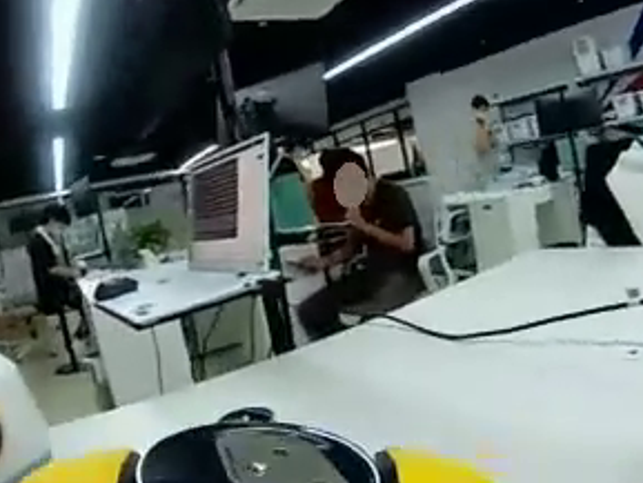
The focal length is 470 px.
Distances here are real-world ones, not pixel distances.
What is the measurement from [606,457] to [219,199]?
0.830 m

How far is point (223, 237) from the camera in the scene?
0.931 meters

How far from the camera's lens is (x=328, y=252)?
2.421 m

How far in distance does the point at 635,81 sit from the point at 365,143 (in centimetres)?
337.9

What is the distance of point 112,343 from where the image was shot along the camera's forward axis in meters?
2.027

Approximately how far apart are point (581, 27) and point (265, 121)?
458.6cm

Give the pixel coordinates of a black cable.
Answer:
(552,321)

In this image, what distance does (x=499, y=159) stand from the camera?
563.2cm

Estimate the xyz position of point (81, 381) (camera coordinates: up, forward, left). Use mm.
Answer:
(-1072, 3091, 1784)

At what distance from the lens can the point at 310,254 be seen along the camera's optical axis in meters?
2.525

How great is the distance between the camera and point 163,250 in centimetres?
320.3

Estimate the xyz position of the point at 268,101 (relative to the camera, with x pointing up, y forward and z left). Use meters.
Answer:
(0.667, 2.153, 0.243)

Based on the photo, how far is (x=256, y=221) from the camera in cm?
82.7

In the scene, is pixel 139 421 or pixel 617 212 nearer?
pixel 139 421

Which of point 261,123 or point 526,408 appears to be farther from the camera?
point 261,123

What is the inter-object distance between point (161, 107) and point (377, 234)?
1506 mm

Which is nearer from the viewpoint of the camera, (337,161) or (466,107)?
(337,161)

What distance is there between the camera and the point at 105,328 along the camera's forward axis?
6.618 feet
